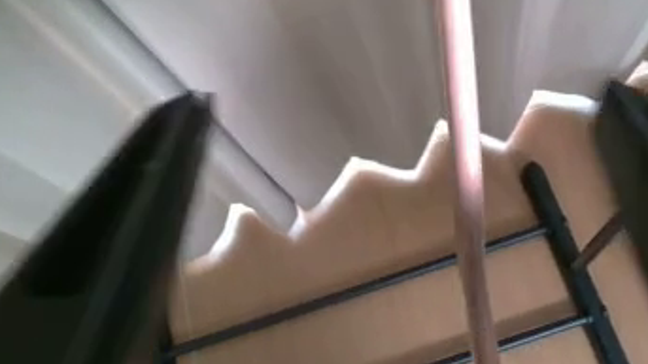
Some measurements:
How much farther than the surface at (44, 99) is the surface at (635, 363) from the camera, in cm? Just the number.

34.9

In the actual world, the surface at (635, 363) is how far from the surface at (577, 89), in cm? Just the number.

48.5

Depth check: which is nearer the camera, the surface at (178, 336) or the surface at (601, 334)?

surface at (601, 334)

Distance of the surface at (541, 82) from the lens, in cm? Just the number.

113.1

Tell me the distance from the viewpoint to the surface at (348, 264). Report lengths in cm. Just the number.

117.9

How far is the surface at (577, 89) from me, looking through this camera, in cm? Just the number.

112.1

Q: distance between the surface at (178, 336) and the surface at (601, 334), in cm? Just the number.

74.9

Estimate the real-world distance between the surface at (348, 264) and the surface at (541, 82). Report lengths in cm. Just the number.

49.7

